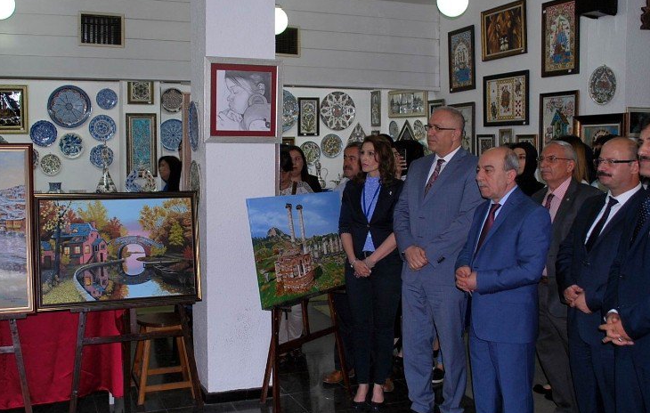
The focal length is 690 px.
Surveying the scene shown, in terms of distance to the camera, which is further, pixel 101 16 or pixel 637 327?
pixel 101 16

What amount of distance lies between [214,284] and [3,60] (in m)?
4.50

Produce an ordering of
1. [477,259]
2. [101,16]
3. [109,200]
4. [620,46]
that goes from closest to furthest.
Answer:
[477,259] → [109,200] → [620,46] → [101,16]

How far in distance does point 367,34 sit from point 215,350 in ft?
17.7

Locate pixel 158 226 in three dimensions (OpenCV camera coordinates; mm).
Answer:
(-1037, 124, 4281)

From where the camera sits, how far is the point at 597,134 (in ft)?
21.2

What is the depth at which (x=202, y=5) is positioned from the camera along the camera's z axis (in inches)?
170

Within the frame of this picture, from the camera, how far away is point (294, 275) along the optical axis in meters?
4.16

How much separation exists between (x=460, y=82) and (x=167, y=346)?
480 centimetres

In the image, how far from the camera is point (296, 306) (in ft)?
20.2

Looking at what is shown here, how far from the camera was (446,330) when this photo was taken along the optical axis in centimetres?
383

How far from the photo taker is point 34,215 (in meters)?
4.04

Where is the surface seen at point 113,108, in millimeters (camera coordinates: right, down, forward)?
(-2461, -1145, 8016)

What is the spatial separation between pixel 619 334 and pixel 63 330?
3252 millimetres

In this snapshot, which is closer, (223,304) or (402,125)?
(223,304)

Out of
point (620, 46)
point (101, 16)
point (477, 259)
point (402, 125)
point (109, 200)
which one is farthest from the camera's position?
point (402, 125)

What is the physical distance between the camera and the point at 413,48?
29.0 feet

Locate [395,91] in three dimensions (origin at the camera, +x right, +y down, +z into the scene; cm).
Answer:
(97, -158, 950)

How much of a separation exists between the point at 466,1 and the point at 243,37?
296 cm

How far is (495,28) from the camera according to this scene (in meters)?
7.82

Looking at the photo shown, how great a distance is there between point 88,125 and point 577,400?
6.23 metres

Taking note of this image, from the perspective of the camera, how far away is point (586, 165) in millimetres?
4235

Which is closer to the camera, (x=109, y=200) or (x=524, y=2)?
(x=109, y=200)
